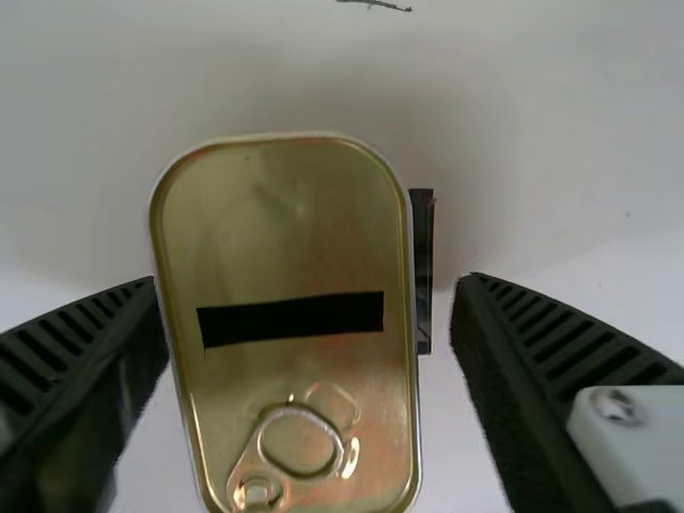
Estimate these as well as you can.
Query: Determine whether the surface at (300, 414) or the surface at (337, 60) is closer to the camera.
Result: The nearer one is the surface at (300, 414).
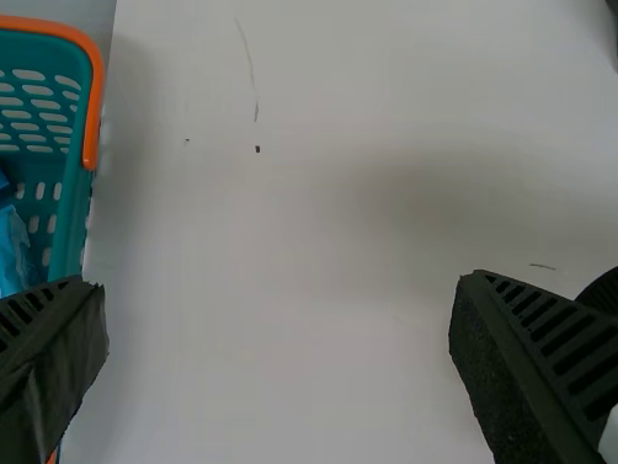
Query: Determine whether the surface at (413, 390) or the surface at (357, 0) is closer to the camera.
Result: The nearer one is the surface at (413, 390).
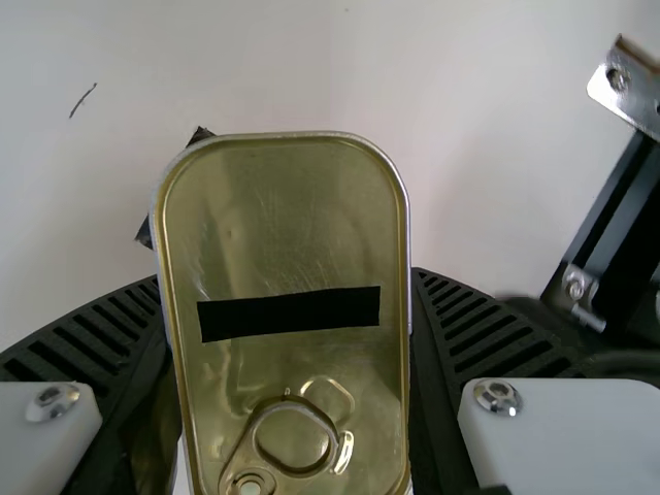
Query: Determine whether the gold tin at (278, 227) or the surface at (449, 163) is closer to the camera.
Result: The nearer one is the gold tin at (278, 227).
